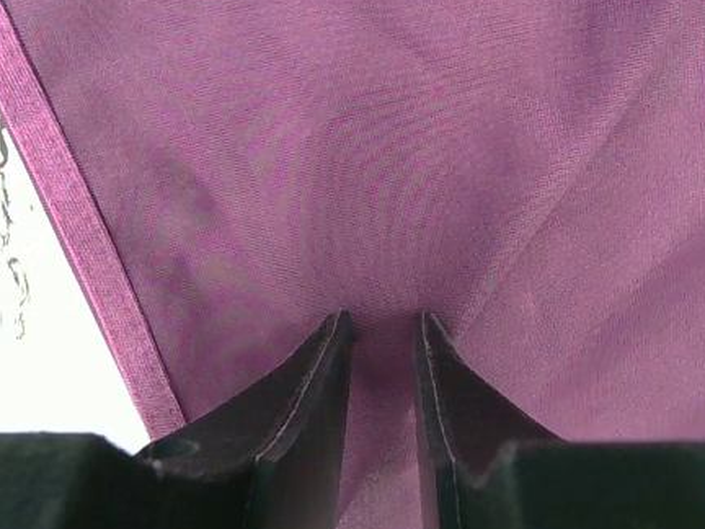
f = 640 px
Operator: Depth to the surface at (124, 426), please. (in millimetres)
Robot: About 169 millimetres.
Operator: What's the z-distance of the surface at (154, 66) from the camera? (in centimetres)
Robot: About 13.1 centimetres.
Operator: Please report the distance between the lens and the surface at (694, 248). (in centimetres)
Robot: About 14.3 centimetres.
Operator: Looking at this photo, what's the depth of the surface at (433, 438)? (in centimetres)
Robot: About 7.9 centimetres.
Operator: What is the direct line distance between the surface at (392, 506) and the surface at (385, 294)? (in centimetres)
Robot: About 6.2 centimetres.
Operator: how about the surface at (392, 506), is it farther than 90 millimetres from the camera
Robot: Yes.
